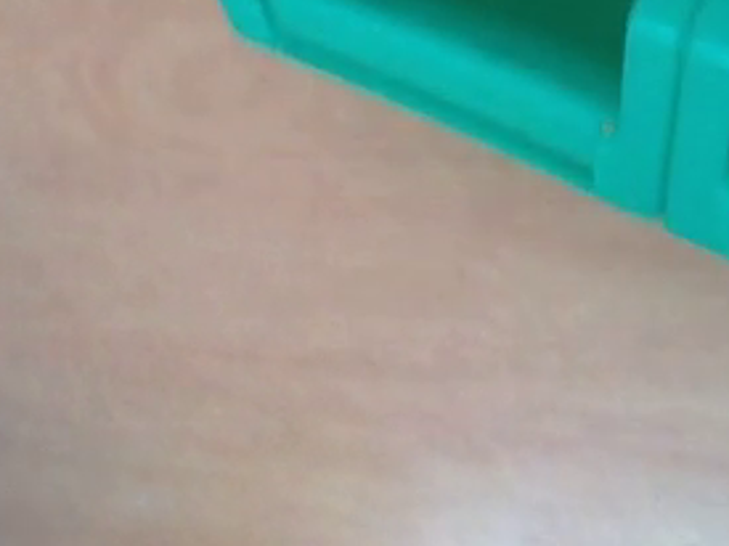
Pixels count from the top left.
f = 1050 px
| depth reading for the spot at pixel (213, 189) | 32 cm. |
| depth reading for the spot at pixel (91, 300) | 35 cm. |
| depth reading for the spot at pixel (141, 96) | 33 cm. |
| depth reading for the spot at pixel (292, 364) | 31 cm. |
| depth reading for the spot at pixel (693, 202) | 21 cm. |
